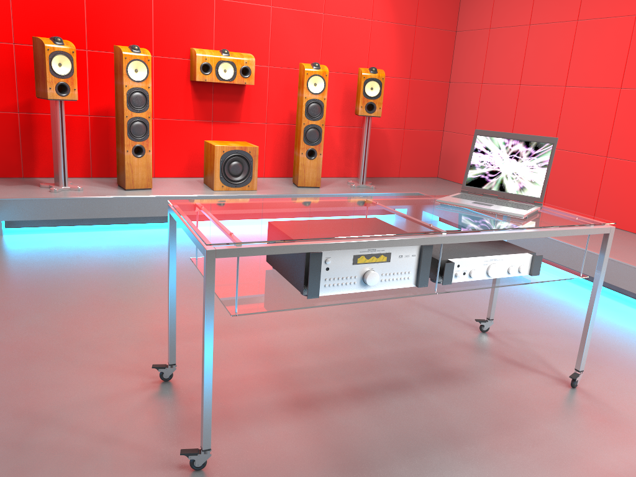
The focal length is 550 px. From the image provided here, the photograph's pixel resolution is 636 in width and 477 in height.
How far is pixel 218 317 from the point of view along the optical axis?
2.66m

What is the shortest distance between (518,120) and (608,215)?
1.23 meters

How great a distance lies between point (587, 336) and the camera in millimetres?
2174

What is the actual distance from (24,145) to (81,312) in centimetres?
231

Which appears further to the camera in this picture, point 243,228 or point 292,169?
point 292,169

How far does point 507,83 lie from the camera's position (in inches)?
197

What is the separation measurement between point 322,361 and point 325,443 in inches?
21.8

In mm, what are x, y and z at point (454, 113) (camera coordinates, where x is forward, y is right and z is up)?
(5697, 1417, 1295)

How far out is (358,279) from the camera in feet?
5.56

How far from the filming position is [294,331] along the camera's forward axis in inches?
101

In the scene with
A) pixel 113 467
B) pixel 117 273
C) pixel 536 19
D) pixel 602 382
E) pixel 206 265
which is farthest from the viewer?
pixel 536 19

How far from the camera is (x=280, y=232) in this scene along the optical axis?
158 cm

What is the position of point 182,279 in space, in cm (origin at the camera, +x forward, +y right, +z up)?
(312, -77, -23)

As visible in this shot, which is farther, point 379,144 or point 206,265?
point 379,144

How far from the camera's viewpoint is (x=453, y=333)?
8.73 ft

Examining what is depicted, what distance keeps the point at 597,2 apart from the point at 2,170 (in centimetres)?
472

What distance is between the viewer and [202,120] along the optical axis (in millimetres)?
4792

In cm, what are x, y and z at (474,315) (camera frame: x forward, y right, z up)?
(290, 82, -41)

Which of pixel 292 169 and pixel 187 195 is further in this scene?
pixel 292 169

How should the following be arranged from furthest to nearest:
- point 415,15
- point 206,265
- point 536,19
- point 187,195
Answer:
point 415,15, point 536,19, point 187,195, point 206,265

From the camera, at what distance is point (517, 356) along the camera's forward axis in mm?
2478

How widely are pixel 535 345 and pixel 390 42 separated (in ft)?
12.0

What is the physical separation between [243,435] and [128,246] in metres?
2.19
